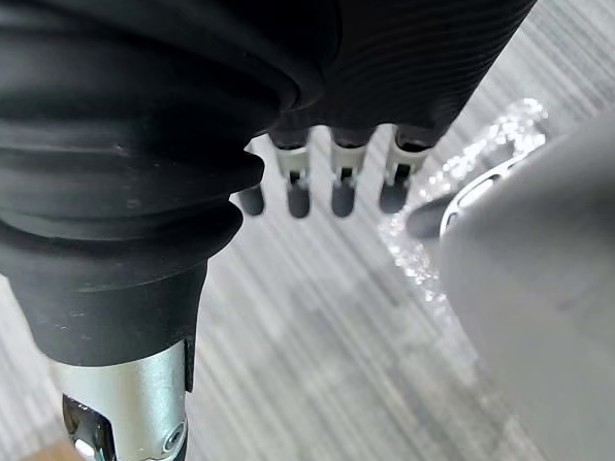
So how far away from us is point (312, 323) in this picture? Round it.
About 63 centimetres
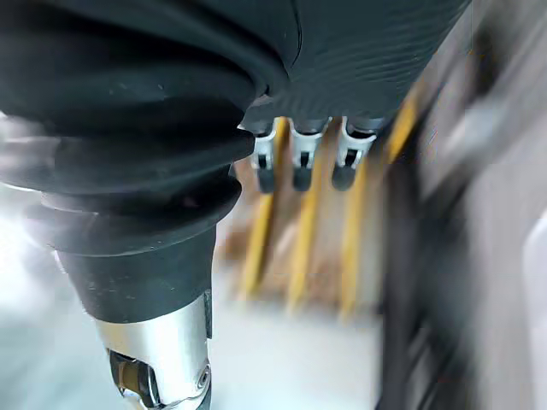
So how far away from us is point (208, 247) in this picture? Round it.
About 8 centimetres
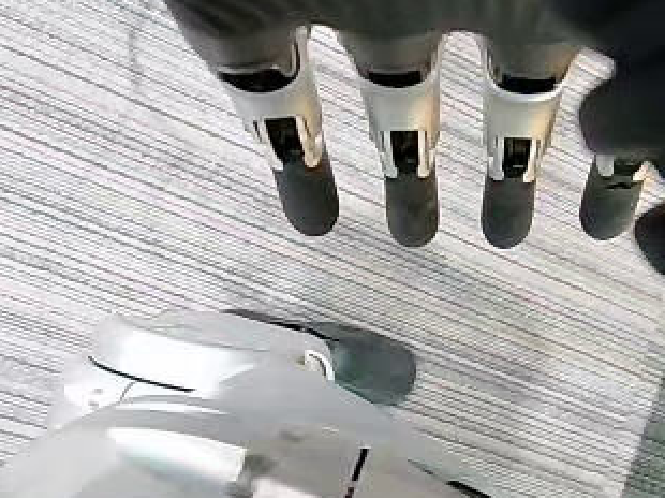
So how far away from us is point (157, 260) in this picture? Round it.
About 57 centimetres
